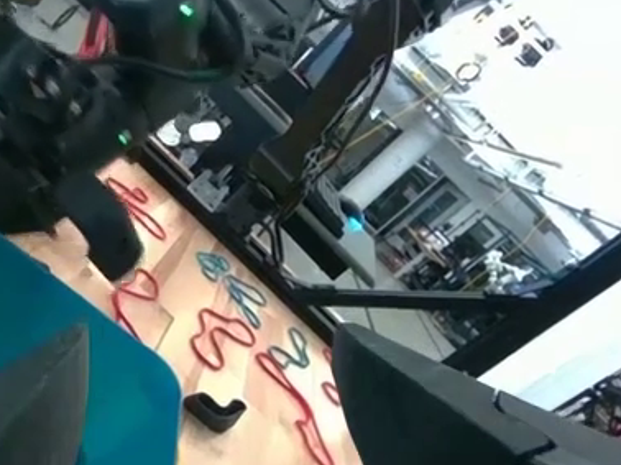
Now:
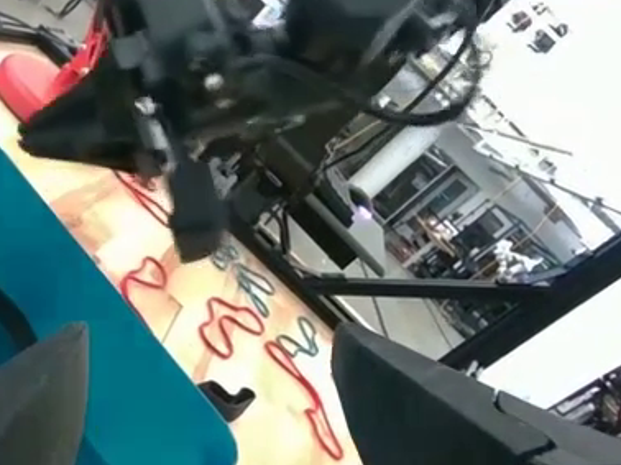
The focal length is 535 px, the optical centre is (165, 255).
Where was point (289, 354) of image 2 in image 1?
[280, 365]
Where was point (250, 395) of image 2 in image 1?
[241, 406]
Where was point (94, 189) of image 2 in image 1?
hidden
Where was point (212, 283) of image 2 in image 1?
[204, 294]
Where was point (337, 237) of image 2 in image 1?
[328, 248]
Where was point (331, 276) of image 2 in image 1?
[321, 288]
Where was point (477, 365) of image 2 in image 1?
[467, 376]
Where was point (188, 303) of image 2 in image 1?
[179, 314]
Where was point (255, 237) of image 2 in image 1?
[247, 248]
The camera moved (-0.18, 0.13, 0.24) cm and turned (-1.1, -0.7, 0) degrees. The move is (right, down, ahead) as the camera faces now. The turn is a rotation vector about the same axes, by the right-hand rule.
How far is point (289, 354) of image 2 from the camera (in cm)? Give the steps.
Same point in image 1: (280, 365)
Lens distortion: small
Corrected for the turn = (280, 365) rotated by (1.1, 0.7, 0) degrees = (286, 355)
Parallax in x = 286 - 289 = -3 px, too small to triangulate
Depth: about 61.7 cm
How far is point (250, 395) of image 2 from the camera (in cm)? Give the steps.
Same point in image 1: (241, 406)
Lens distortion: small
Corrected for the turn = (241, 406) rotated by (1.1, 0.7, 0) degrees = (247, 395)
Parallax in x = 247 - 250 = -3 px, too small to triangulate
Depth: about 43.3 cm
